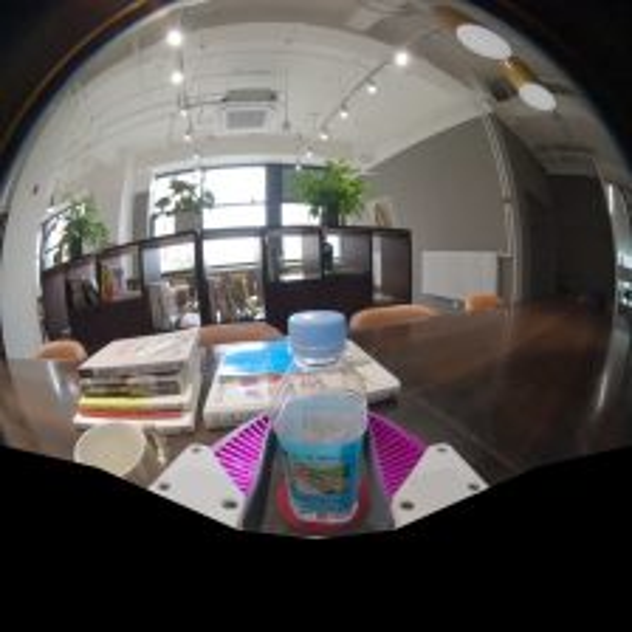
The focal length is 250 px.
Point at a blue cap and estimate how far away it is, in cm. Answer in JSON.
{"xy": [320, 334], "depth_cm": 12.5}
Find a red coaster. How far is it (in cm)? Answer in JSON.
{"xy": [280, 495], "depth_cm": 18.2}
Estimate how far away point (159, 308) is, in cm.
130.6
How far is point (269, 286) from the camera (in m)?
1.397
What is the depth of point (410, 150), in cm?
354.4
